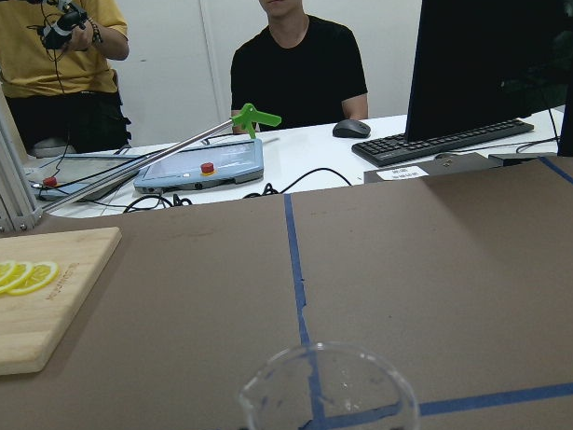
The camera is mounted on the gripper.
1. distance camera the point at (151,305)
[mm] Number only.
455
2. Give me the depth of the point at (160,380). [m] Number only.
0.36
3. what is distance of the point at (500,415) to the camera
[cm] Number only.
30
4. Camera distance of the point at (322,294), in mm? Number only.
442
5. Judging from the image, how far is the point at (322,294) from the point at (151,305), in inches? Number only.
7
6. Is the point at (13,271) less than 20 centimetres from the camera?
no
